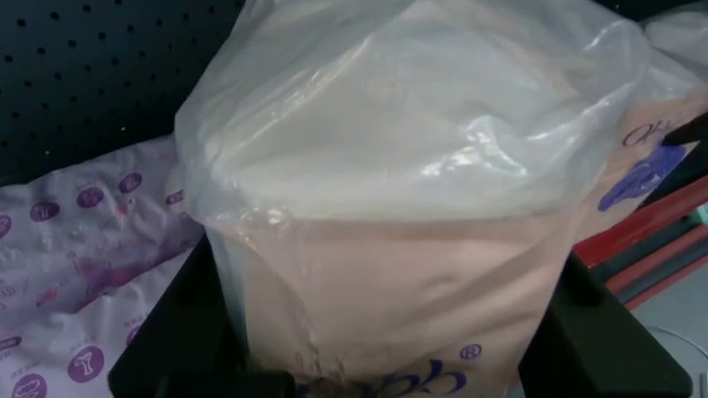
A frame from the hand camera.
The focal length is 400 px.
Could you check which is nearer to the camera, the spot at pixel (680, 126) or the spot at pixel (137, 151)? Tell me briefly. Pretty sure it's the spot at pixel (680, 126).
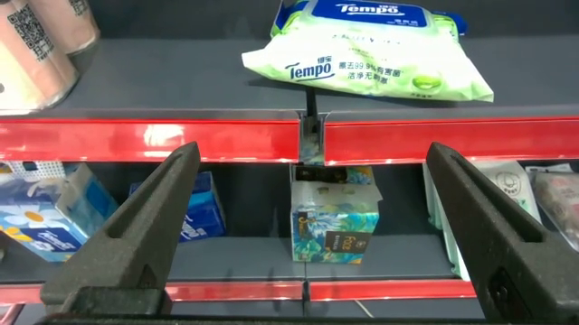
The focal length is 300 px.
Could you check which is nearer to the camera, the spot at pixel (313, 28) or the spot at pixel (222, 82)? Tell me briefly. Pretty sure it's the spot at pixel (313, 28).
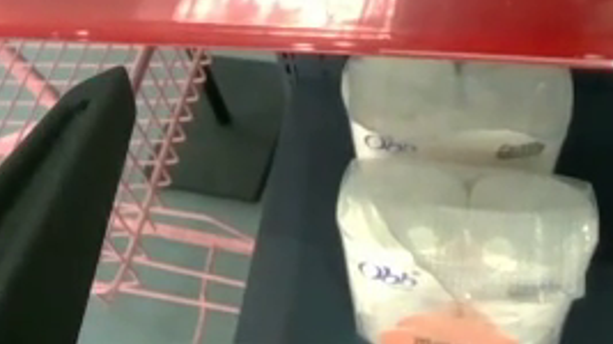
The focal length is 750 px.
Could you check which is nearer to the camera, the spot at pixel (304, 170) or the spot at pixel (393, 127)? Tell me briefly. Pretty sure it's the spot at pixel (393, 127).
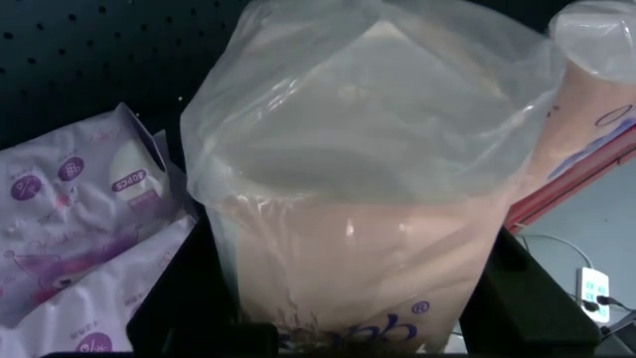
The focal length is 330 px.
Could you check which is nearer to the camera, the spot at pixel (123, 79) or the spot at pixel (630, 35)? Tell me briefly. Pretty sure it's the spot at pixel (630, 35).
